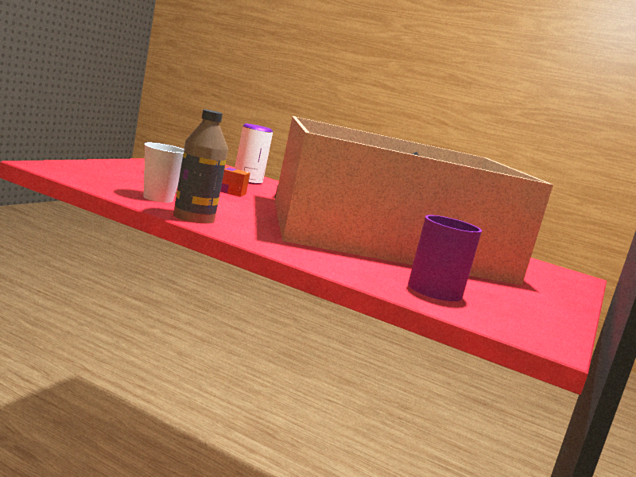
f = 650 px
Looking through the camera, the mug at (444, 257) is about 2.8 feet away.
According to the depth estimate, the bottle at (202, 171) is 3.2 feet from the camera.
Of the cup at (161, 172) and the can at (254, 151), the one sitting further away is the can.
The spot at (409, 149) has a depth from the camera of 4.2 feet.
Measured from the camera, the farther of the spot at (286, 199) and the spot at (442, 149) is the spot at (442, 149).
